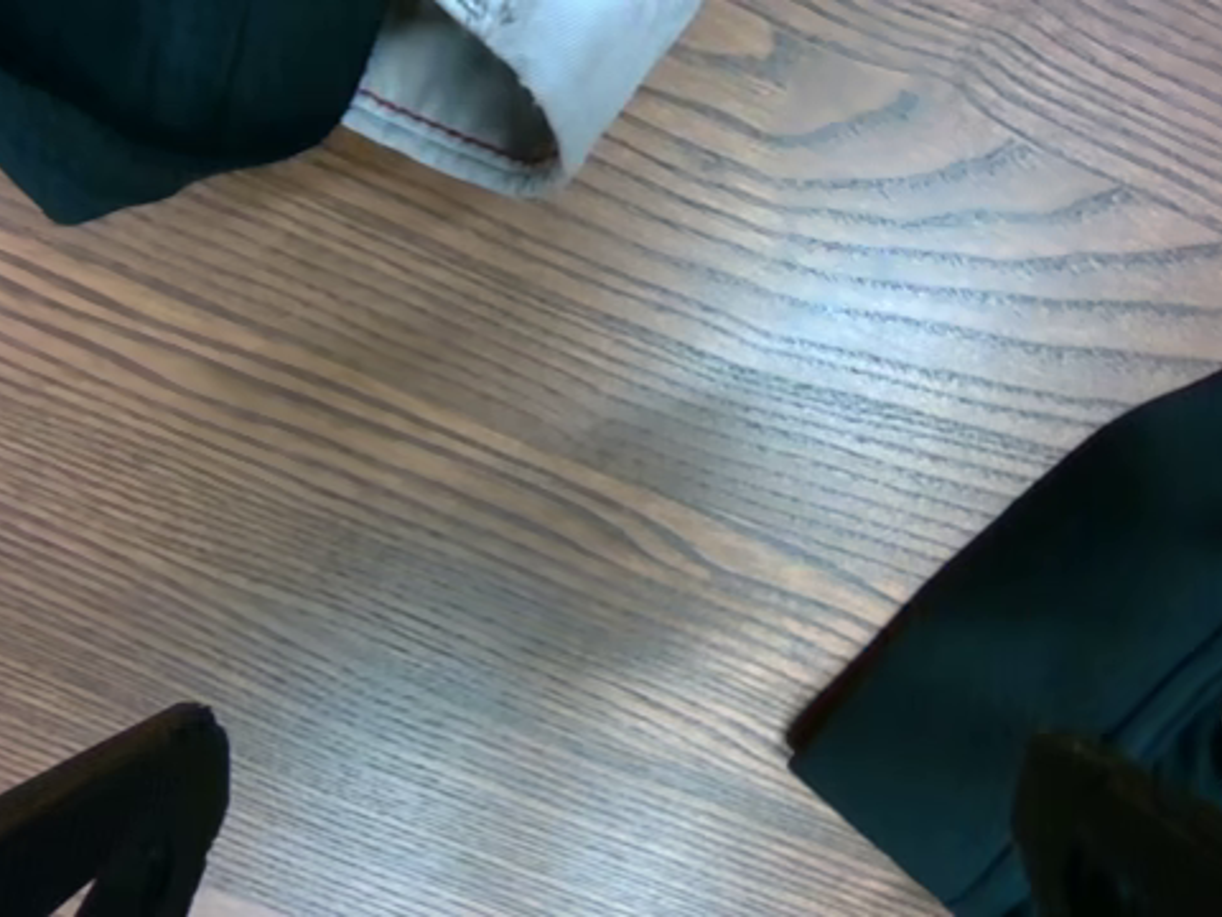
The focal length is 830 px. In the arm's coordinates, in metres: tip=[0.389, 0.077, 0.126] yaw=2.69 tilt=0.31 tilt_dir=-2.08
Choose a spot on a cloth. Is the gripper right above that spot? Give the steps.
Cloth: pixel (1179, 612)
Going straight down, the gripper lands at: (615, 514)
Gap right in the picture ≈ 0.158 m
Gap up in the picture ≈ -0.026 m
Picture right, in the arm's axes = (cos(yaw), sin(yaw)) = (cos(2.69), sin(2.69)) = (-0.900, 0.436)
Picture up, in the arm's axes = (-sin(yaw), cos(yaw)) = (-0.436, -0.900)
Move = gap right × picture right + gap up × picture up = 0.158 × (-0.900, 0.436) + (-0.026) × (-0.436, -0.900) = (-0.131, 0.092) m
Goal = tip + move = (0.389, 0.077) + (-0.131, 0.092) = (0.258, 0.169) m
Length of the move = √((-0.131)² + 0.092²) = 0.160 m
Lined up (within 0.02 m)? 0.160 ≥ 0.02, so no
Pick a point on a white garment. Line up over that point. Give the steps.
White garment: pixel (518, 52)
Going straight down, the gripper lands at: (615, 514)
Gap right in the picture ≈ -0.014 m
Gap up in the picture ≈ 0.086 m
Picture right, in the arm's axes = (cos(yaw), sin(yaw)) = (cos(2.69), sin(2.69)) = (-0.900, 0.436)
Picture up, in the arm's axes = (-sin(yaw), cos(yaw)) = (-0.436, -0.900)
Move = gap right × picture right + gap up × picture up = -0.014 × (-0.900, 0.436) + 0.086 × (-0.436, -0.900) = (-0.025, -0.084) m
Goal = tip + move = (0.389, 0.077) + (-0.025, -0.084) = (0.364, -0.007) m
Length of the move = √((-0.025)² + (-0.084)²) = 0.088 m
Lined up already (within 0.02 m)? 0.088 ≥ 0.02, so no
